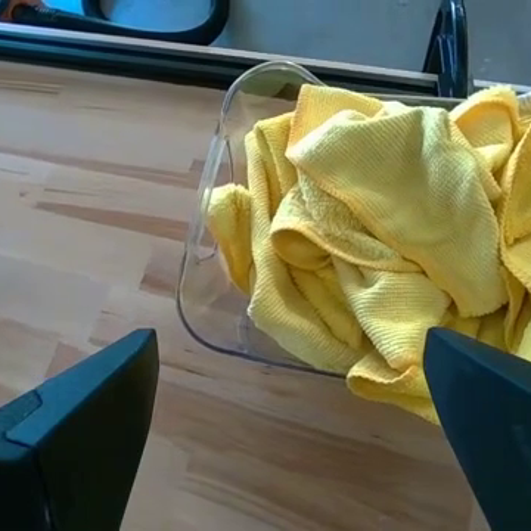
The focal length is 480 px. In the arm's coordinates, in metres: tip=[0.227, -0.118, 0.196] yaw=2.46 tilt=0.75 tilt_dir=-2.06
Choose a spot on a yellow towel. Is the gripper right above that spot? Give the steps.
Yellow towel: at (503, 223)
Spot straight below the gripper: (328, 416)
Offset right in the picture ≈ 0.085 m
Offset up in the picture ≈ 0.073 m
Picture right, in the arm's axes = (cos(yaw), sin(yaw)) = (cos(2.46), sin(2.46)) = (-0.777, 0.630)
Picture up, in the arm's axes = (-sin(yaw), cos(yaw)) = (-0.630, -0.777)
Move = offset right × picture right + offset up × picture up = 0.085 × (-0.777, 0.630) + 0.073 × (-0.630, -0.777) = (-0.112, -0.003) m
Target = tip + move = (0.227, -0.118) + (-0.112, -0.003) = (0.115, -0.121) m
Length of the move = √((-0.112)² + (-0.003)²) = 0.112 m
Lined up (within 0.02 m)? 0.112 ≥ 0.02, so no
